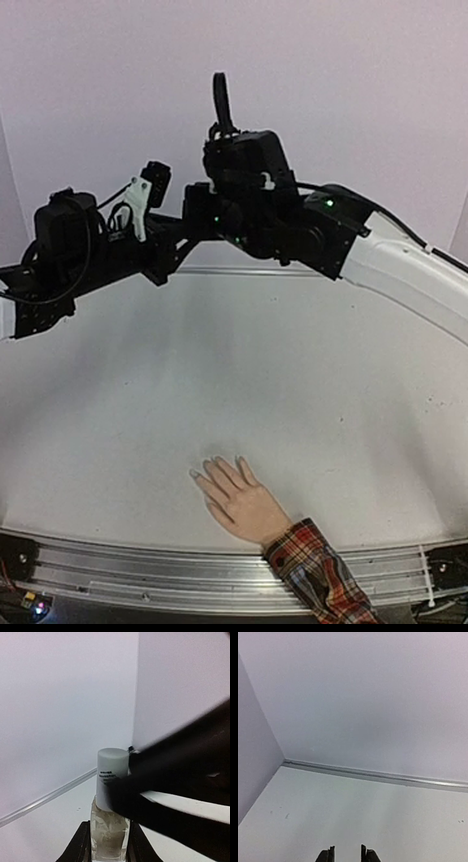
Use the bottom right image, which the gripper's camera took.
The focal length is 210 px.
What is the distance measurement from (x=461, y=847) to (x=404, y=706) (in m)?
0.38

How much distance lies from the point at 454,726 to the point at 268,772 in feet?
2.10

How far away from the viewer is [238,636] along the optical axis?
50.2 centimetres

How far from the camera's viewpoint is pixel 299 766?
0.77 metres

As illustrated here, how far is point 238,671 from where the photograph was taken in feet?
1.86

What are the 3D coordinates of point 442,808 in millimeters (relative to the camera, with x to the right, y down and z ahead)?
(247, 166, 525)

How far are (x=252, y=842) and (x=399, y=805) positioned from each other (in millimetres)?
445

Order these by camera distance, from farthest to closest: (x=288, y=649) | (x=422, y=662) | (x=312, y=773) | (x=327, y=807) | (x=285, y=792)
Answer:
1. (x=312, y=773)
2. (x=285, y=792)
3. (x=327, y=807)
4. (x=288, y=649)
5. (x=422, y=662)

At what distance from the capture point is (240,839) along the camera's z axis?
0.54 meters

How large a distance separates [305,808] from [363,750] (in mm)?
251

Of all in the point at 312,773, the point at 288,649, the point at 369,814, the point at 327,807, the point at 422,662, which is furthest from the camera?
the point at 312,773

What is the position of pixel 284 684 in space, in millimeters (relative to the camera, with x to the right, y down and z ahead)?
(-198, -184, 573)

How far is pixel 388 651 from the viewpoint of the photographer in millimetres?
420

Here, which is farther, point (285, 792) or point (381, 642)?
point (285, 792)

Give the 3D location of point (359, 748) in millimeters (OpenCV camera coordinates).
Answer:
(19, 4, 646)

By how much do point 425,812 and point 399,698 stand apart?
1.004ft

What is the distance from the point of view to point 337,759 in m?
0.71

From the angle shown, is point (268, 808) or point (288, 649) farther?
point (268, 808)

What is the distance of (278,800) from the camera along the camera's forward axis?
646mm

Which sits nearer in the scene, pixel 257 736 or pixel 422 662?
pixel 422 662

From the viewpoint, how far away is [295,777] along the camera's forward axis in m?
0.72

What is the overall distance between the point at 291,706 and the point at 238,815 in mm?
398

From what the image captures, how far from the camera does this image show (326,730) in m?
0.64
